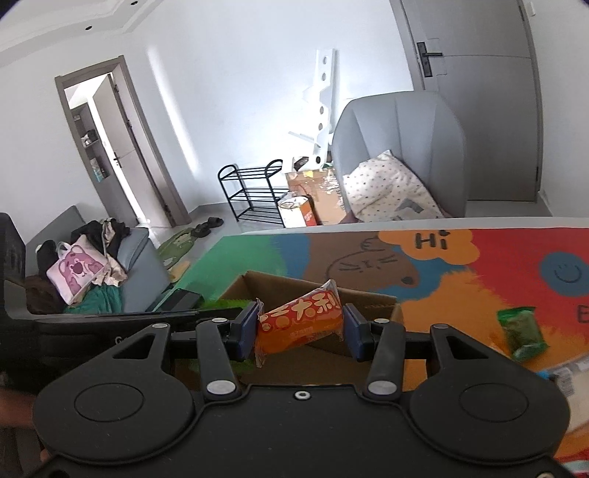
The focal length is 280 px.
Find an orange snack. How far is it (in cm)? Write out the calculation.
Pixel: (313, 316)
Edges: (288, 302), (304, 344)
Apparent span = sqrt((304 - 288)^2 + (344 - 302)^2) = 45 px
Real span ≈ 2.3 cm
Distance = focal length * real span / apparent span = 280 * 2.3 / 45 = 14.3 cm
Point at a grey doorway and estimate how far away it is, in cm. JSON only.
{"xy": [469, 50], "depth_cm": 110.9}
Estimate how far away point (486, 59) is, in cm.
109.0
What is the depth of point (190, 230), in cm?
263.3
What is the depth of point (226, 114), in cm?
208.2
